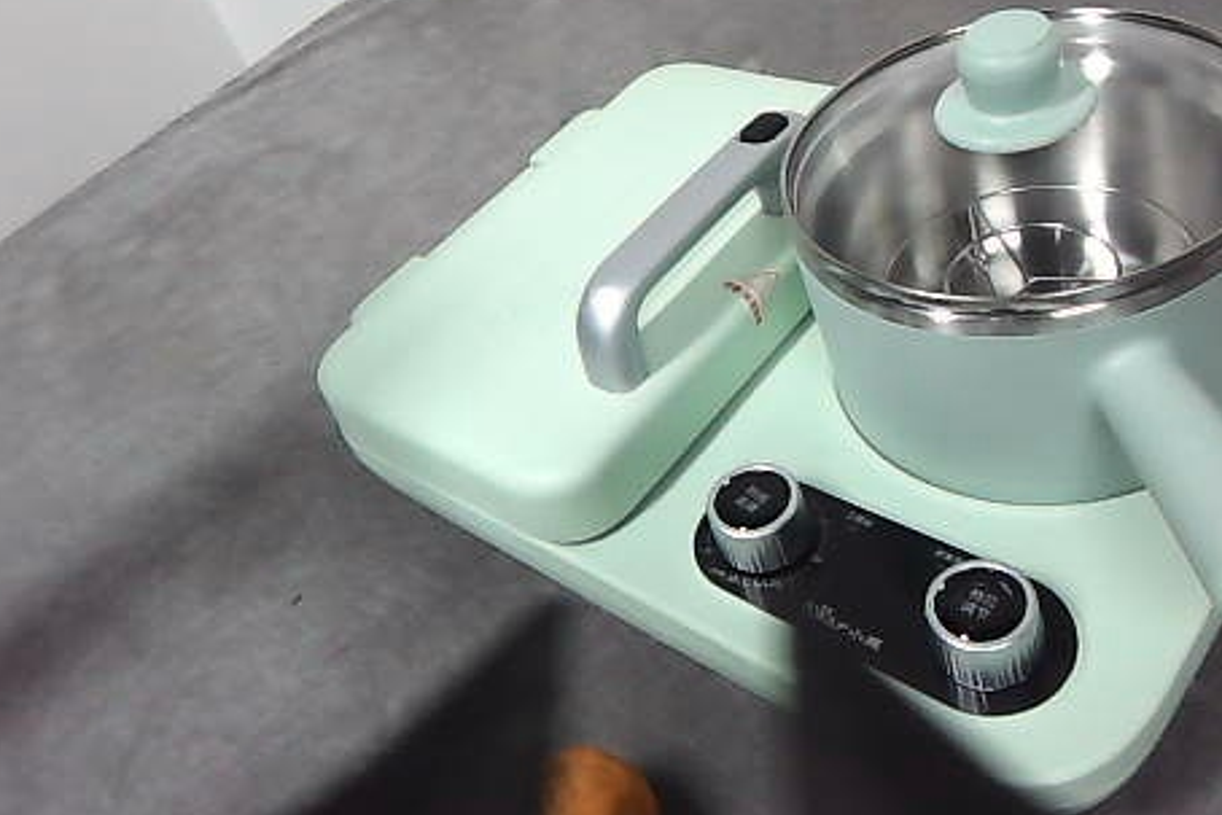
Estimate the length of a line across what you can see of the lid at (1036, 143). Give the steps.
Real size ~ 10.0 cm
Endpoints: (1036, 12), (1036, 332)
Size in the image = 332 - 12 = 320 px
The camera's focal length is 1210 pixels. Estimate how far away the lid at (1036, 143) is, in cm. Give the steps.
Distance = focal length * real size / size in the image = 1210 * 10.0 / 320 = 37.8 cm
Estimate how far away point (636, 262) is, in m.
0.45
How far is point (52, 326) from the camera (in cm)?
77.7
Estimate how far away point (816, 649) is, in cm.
10.7
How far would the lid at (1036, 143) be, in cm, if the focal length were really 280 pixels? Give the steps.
Distance = focal length * real size / size in the image = 280 * 10.0 / 320 = 8.8 cm
